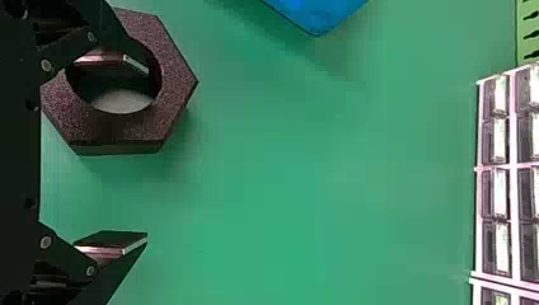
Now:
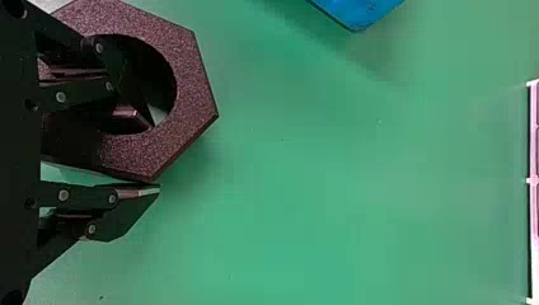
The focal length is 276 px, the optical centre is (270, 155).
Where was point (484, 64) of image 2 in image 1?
[437, 65]
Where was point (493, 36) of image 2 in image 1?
[445, 40]
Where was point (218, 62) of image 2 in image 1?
hidden
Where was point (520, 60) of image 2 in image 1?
[469, 62]
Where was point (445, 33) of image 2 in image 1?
[400, 37]
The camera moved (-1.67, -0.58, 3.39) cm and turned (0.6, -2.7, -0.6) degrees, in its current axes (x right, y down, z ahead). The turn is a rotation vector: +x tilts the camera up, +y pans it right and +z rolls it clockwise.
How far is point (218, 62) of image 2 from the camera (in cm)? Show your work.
Match in image 1: hidden, so can't triangulate
Depth ≈ 22.4 cm
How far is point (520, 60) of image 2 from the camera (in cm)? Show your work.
Match in image 1: (469, 62)
Lens distortion: small
With the camera's turn undone = (469, 62) rotated by (-0.6, 2.7, 0.6) degrees = (490, 64)
Parallax in x = 490 - 520 = -30 px
Pixels from centre = 490 - 270 = 220 px
Depth = (focal length · move right - pixels from centre · move ahead) / parallax = (276 · (-1.67) - 220 · 3.39) / (-30) = (-460.92 - 745.8) / (-30) = -1206.72 / (-30) = 40.2 cm
